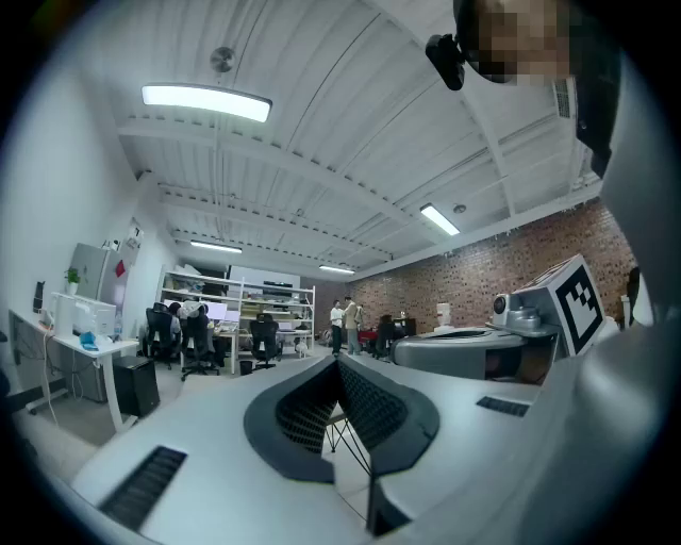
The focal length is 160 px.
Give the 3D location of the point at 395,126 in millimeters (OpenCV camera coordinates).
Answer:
(595, -1496, 1290)

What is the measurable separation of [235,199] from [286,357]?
365.6cm

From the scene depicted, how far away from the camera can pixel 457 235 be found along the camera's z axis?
3.02 meters

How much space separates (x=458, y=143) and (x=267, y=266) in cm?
489.7

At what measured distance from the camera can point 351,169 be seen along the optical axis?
1.90 metres

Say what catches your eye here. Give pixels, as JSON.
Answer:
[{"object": "ceiling lights", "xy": [208, 101]}]

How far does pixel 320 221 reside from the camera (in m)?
3.07

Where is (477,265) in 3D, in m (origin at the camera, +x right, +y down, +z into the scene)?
(2.743, -0.075, 2.590)

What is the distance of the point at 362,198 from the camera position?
7.055 ft

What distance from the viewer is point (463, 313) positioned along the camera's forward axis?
265.2 cm

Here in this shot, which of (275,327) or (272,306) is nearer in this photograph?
(275,327)

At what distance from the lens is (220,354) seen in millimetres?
2029

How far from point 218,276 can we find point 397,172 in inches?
244.36

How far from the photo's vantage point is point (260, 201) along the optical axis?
2.43 metres

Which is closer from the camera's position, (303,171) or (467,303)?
(303,171)

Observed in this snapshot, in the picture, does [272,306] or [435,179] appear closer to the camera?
[435,179]

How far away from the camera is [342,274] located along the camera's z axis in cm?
578.9

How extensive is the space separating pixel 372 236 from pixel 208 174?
3.35 m
